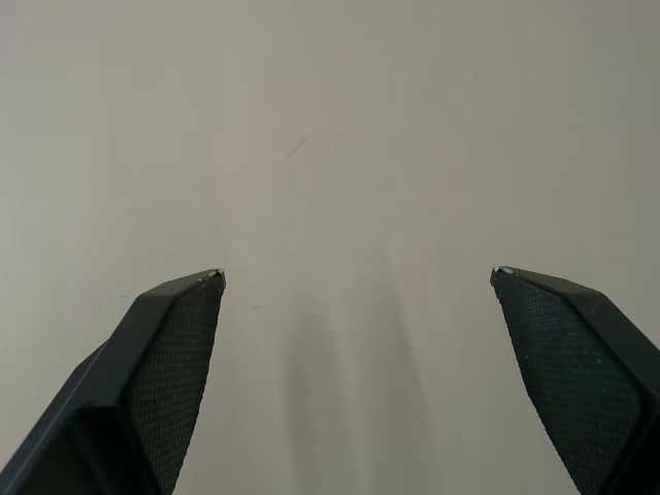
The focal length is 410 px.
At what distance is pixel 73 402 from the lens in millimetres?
57

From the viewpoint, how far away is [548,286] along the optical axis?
0.260 feet

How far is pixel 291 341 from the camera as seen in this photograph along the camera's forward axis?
0.146 metres

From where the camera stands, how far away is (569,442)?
0.071m

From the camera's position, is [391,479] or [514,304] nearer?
[514,304]

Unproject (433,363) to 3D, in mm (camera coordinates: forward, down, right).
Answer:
(138, 39, 35)

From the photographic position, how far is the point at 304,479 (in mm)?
128

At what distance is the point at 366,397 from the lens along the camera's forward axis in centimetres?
13.7

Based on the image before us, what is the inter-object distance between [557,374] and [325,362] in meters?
0.082

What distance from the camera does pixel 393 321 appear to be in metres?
0.146

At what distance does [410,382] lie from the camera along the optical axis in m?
0.137

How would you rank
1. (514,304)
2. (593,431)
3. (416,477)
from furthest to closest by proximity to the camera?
1. (416,477)
2. (514,304)
3. (593,431)

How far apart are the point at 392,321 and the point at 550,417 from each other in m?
0.072

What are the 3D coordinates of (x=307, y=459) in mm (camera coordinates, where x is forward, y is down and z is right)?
(131, 68, -7)

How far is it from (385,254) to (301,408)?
63 mm

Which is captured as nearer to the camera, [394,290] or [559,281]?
[559,281]

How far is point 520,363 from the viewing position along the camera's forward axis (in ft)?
0.296

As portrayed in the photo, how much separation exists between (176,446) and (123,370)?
0.073ft

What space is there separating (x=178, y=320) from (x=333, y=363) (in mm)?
80

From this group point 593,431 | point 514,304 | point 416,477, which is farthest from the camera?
point 416,477

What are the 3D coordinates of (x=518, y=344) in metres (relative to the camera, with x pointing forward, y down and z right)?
(0.090, 0.022, 0.042)

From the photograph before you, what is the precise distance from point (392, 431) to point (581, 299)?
0.082 m

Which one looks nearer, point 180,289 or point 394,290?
point 180,289
